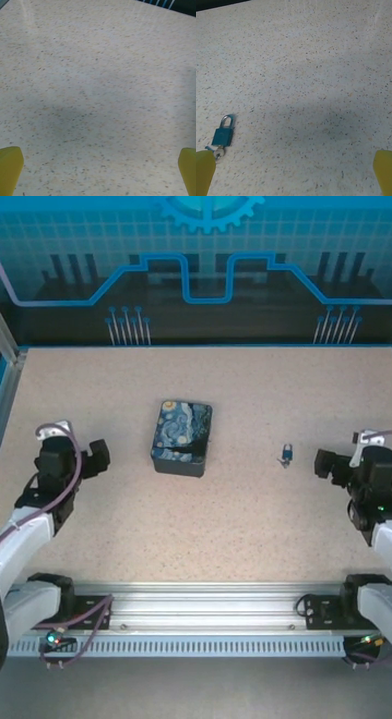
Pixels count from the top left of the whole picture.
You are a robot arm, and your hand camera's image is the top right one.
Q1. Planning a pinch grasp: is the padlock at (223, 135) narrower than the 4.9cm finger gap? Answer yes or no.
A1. Yes.

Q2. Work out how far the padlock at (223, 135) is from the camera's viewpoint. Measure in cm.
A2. 22.3

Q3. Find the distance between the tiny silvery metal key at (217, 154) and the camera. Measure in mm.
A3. 218

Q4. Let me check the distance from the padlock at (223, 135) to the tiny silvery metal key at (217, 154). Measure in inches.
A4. 1.0

